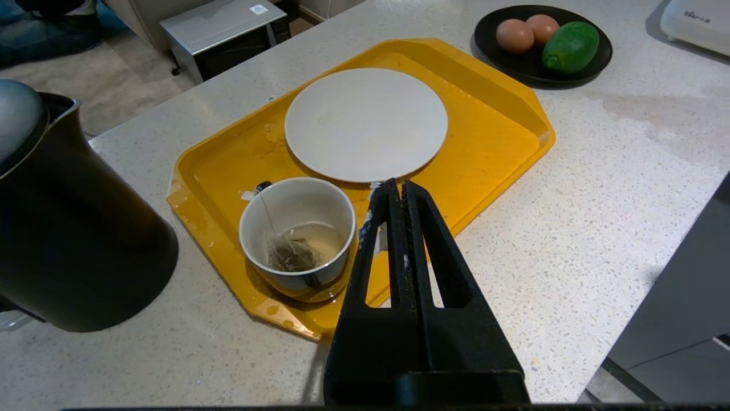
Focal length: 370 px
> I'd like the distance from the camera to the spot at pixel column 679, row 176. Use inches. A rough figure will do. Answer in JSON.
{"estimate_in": 17}
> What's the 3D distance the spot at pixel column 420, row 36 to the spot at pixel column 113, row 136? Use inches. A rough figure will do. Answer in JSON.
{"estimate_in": 19}
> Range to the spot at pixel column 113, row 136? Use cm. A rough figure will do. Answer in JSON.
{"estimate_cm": 49}
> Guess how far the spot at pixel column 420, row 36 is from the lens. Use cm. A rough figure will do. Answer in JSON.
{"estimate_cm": 61}
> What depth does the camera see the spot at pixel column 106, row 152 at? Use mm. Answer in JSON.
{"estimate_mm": 476}
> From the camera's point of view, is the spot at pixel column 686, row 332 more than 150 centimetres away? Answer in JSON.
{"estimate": false}
